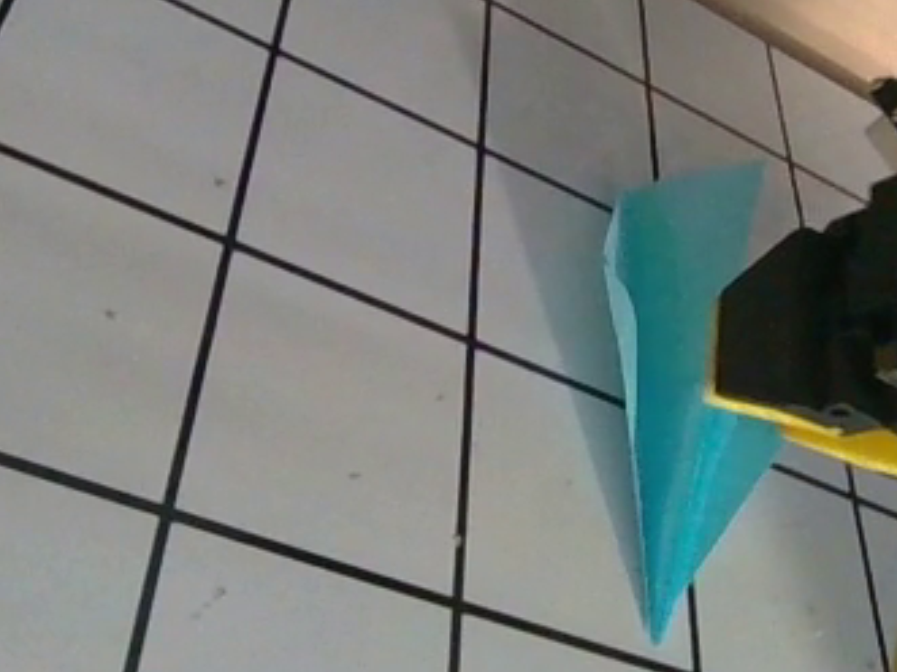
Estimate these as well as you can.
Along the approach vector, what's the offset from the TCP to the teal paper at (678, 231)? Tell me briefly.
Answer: Roughly 35.1 cm ahead of the tips.
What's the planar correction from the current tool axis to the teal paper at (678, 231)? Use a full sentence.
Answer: The gripper should go 13.8 cm to the right and 13.3 cm down.
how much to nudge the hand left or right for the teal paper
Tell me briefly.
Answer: Roughly 13.8 cm to the right for the teal paper.
